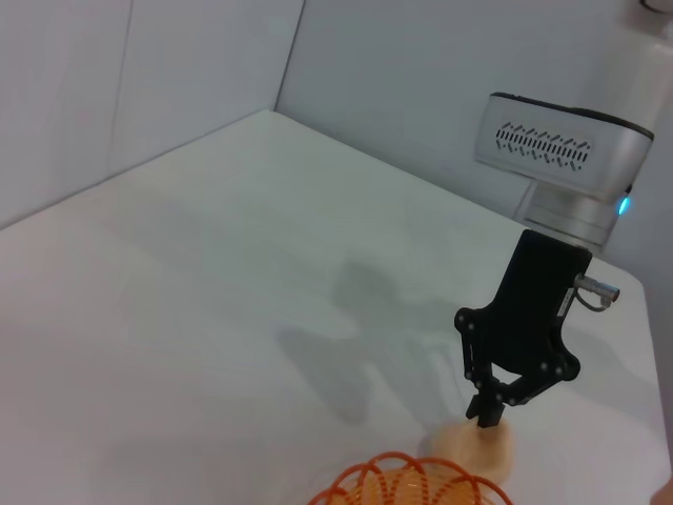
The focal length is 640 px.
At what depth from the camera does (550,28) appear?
788 millimetres

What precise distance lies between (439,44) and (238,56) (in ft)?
0.867

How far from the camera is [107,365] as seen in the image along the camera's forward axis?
0.448 m

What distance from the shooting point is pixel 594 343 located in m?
0.684

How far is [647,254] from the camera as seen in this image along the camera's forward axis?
855 mm

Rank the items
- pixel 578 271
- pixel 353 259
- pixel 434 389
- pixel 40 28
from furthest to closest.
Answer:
pixel 353 259 → pixel 434 389 → pixel 40 28 → pixel 578 271

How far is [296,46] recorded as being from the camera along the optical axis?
91.0cm

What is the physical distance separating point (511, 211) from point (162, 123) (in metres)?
0.489

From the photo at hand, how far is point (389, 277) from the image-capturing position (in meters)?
0.663

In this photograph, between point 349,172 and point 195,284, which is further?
point 349,172

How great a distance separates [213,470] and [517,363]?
20.9 centimetres

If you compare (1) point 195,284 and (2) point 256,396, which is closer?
(2) point 256,396

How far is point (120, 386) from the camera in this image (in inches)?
17.18

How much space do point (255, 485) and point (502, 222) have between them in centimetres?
57.5

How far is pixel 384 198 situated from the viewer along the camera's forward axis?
0.820m

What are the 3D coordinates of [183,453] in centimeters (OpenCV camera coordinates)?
(-9.2, 12.6, 40.8)

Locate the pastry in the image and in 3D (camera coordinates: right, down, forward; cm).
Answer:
(473, 447), at (10.3, 13.8, 46.1)

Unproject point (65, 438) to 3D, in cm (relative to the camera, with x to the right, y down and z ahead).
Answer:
(-15.9, 11.1, 39.1)
